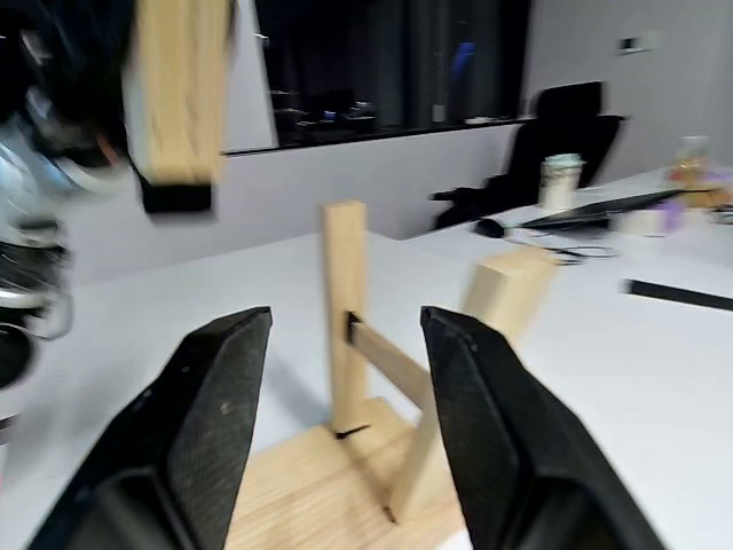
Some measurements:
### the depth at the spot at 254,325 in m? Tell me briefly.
0.090 m, roughly.

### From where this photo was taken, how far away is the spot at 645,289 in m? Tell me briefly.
About 0.570 m.

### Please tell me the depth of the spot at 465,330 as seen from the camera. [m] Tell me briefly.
Depth: 0.076 m.

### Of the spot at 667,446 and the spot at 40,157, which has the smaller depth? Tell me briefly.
Going with the spot at 40,157.

